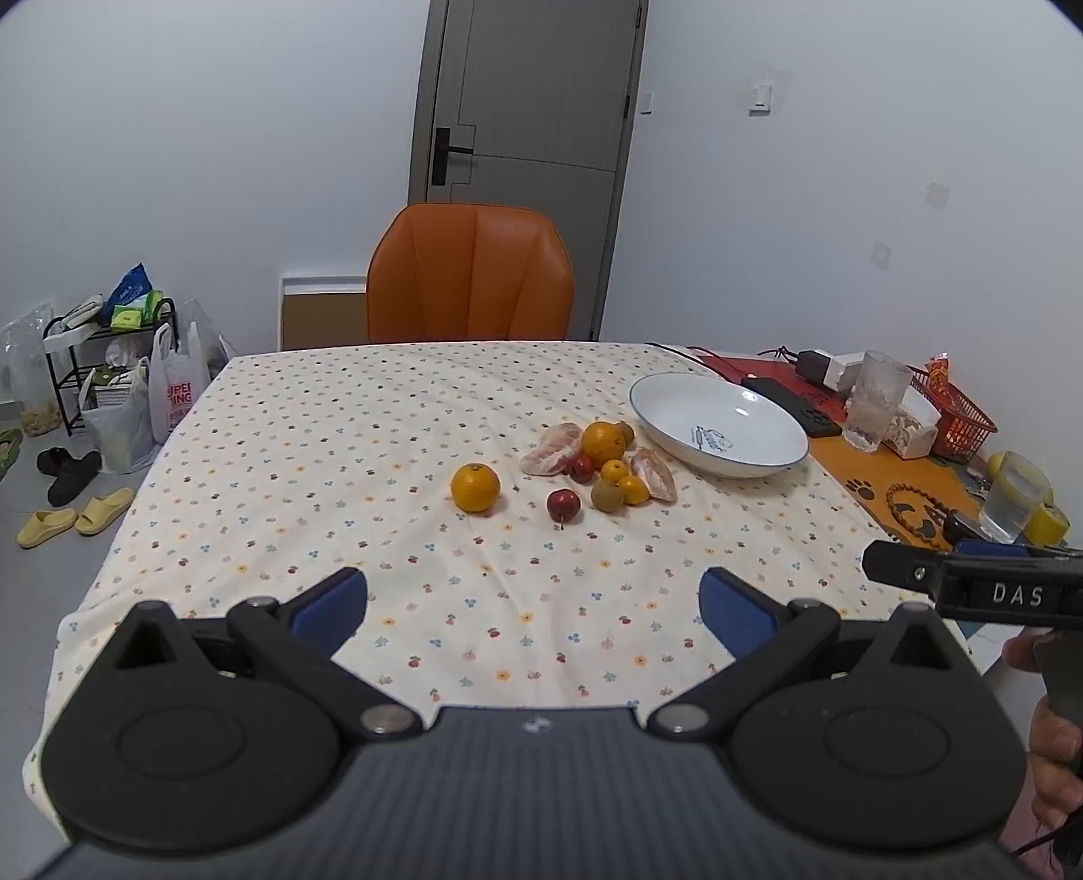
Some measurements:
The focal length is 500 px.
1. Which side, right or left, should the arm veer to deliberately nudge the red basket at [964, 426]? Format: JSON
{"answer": "right"}
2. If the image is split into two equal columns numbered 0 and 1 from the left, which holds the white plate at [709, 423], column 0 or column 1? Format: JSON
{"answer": "column 1"}
